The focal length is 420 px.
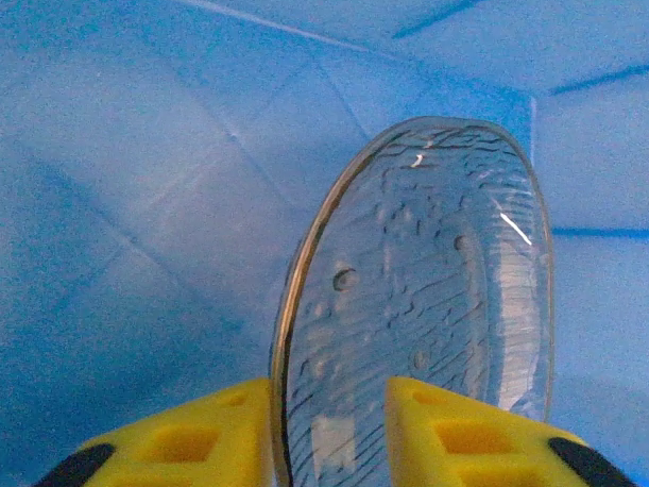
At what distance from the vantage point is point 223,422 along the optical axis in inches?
2.79

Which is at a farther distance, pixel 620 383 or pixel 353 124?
pixel 620 383

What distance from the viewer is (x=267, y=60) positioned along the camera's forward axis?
0.109 metres

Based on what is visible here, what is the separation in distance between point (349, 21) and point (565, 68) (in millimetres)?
86

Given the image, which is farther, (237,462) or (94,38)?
(94,38)

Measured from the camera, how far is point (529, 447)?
0.062 meters

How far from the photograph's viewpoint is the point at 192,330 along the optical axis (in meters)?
0.103

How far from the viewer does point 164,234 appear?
0.097 m

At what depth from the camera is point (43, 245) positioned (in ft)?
0.276

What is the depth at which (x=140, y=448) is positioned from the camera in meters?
0.063

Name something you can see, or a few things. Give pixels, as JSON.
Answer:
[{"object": "translucent grey plate", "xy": [429, 286]}]

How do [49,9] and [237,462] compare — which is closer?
[237,462]

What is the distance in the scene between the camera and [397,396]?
8.0 cm

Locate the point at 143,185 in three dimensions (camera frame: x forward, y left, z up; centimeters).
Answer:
(9.4, 4.1, 1.3)

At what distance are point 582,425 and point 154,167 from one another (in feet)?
0.617

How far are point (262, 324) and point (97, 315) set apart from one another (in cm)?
4.1

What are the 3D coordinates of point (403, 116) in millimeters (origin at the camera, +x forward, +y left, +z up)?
(137, -26, 42)

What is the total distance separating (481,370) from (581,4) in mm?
119
